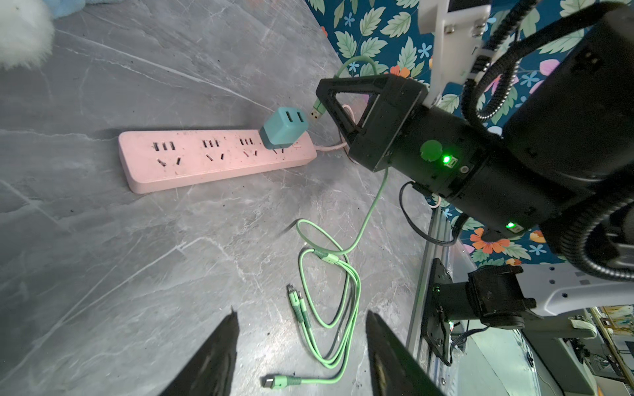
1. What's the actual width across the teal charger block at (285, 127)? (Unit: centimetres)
4.0
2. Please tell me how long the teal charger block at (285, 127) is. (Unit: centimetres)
5.9
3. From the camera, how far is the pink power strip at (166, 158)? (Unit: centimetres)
19.2
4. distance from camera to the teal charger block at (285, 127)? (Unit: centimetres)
24.3
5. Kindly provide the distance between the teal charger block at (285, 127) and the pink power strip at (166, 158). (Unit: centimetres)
11.8
